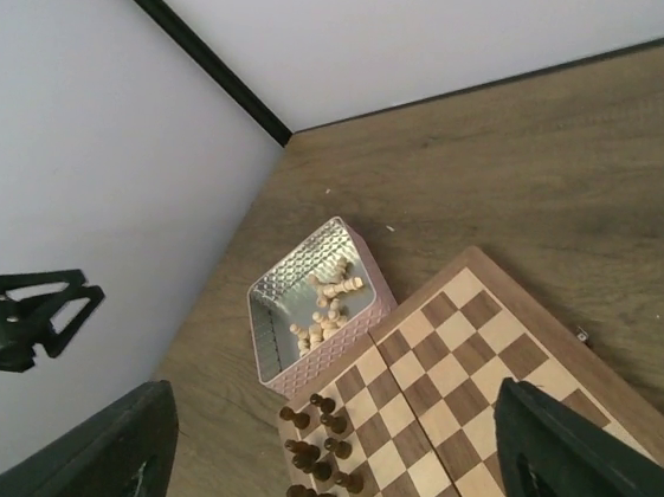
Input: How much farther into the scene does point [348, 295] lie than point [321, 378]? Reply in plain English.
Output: Just about 3.1 inches.
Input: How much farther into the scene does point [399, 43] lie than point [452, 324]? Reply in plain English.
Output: Just about 10.0 inches.
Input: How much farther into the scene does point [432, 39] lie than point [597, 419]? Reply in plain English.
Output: Just about 13.3 inches.
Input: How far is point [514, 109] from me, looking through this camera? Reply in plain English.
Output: It's about 23.0 inches away.
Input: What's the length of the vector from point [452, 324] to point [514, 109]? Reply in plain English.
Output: It's about 12.3 inches.
